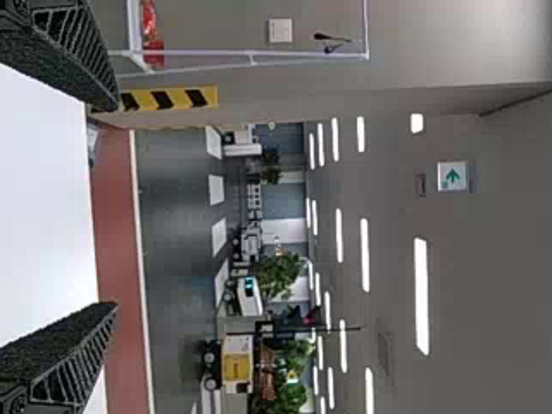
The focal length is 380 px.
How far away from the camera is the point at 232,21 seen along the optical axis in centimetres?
200.0

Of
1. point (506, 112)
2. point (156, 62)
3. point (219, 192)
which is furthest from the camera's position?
point (219, 192)

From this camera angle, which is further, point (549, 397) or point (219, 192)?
point (219, 192)

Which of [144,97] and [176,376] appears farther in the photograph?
[176,376]

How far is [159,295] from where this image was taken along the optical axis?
11.931 feet

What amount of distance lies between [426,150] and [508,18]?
1.94m

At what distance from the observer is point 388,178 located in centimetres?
513.1

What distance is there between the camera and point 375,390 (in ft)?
20.55

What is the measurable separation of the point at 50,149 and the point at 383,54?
1.94 metres

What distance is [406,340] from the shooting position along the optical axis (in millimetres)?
4763

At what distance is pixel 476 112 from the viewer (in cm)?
278.9

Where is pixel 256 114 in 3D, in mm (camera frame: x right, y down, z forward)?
(-133, -612, 2472)

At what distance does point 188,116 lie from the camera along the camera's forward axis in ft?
7.86

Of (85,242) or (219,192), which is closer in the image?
(85,242)

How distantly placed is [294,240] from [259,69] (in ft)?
31.48

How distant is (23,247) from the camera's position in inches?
14.92

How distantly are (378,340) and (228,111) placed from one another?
4.95m

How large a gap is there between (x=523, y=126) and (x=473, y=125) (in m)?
0.60

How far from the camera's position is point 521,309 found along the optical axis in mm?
2501

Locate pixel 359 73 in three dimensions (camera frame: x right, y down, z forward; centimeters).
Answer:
(45.0, -72.1, 201.6)

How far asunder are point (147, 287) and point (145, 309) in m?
0.20

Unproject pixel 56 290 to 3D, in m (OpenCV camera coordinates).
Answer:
(-0.261, 0.099, 0.434)

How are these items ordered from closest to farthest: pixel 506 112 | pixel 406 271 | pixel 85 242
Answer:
1. pixel 85 242
2. pixel 506 112
3. pixel 406 271
